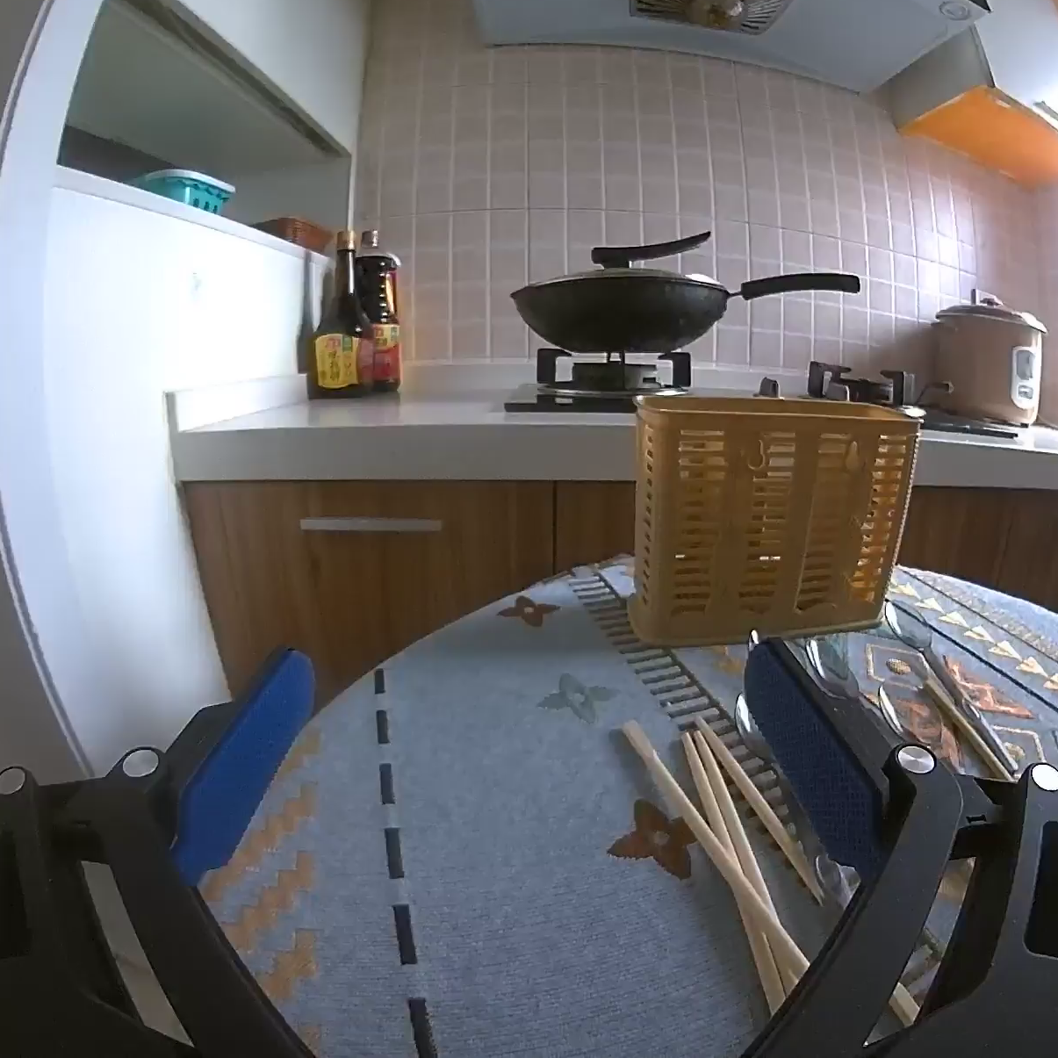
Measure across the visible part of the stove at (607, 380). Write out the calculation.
Real span ≈ 22.9 cm
Edges: (536, 380), (690, 380)
Span in pixels = 690 - 536 = 154 px
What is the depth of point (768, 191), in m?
0.921
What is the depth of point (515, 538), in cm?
50.2
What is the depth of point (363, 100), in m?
0.884
